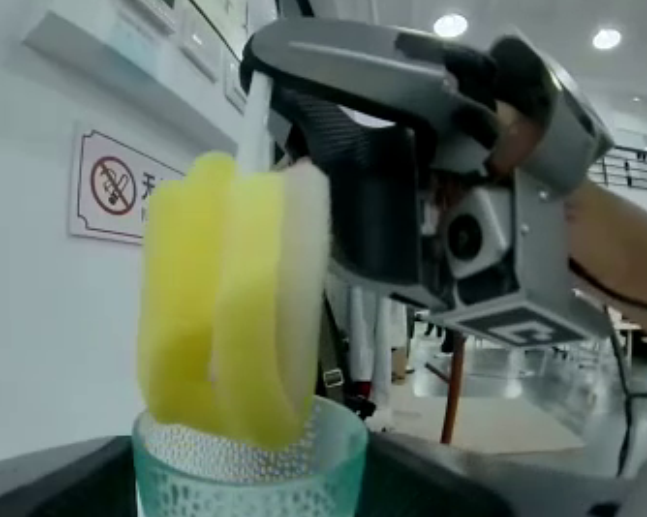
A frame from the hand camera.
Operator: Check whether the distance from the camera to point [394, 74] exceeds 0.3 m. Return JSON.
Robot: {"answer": false}
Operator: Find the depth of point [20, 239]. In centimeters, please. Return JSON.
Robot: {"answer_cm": 15.3}
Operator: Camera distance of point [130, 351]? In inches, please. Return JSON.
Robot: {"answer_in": 10.5}
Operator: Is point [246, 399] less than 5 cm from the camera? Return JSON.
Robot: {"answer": false}
